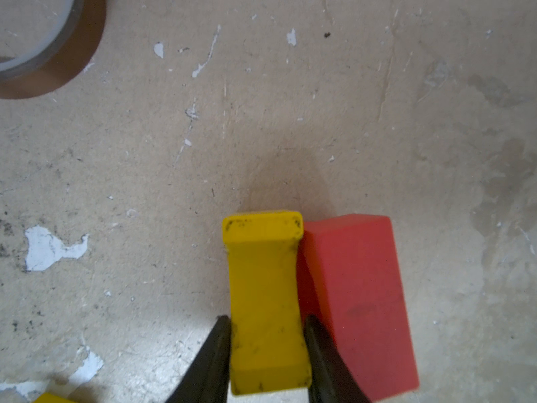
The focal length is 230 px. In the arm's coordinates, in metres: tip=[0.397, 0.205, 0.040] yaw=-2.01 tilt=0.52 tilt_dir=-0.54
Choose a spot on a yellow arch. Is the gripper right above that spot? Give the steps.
Yellow arch: pixel (265, 279)
Going straight down, the gripper lands at: (263, 330)
Error right in the image ≈ 0.001 m
Error up in the image ≈ 0.022 m
Image right, in the arm's axes = (cos(yaw), sin(yaw)) = (cos(-2.01), sin(-2.01)) = (-0.425, -0.905)
Image up, in the arm's axes = (-sin(yaw), cos(yaw)) = (0.905, -0.425)
Move = error right · image right + error up · image up = 0.001 · (-0.425, -0.905) + 0.022 · (0.905, -0.425) = (0.019, -0.010) m
Goal = tip + move = (0.397, 0.205) + (0.019, -0.010) = (0.416, 0.195) m
Length of the move = √(0.019² + (-0.010)²) = 0.021 m
Lined up (within 0.02 m)? 0.021 ≥ 0.02, so no
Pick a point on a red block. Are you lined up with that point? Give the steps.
Red block: pixel (356, 296)
Going straight down, the gripper lands at: (263, 330)
Error right in the image ≈ 0.031 m
Error up in the image ≈ 0.018 m
Image right, in the arm's axes = (cos(yaw), sin(yaw)) = (cos(-2.01), sin(-2.01)) = (-0.425, -0.905)
Image up, in the arm's axes = (-sin(yaw), cos(yaw)) = (0.905, -0.425)
Move = error right · image right + error up · image up = 0.031 · (-0.425, -0.905) + 0.018 · (0.905, -0.425) = (0.003, -0.036) m
Goal = tip + move = (0.397, 0.205) + (0.003, -0.036) = (0.400, 0.169) m
Length of the move = √(0.003² + (-0.036)²) = 0.036 m
Lined up (within 0.02 m)? 0.036 ≥ 0.02, so no
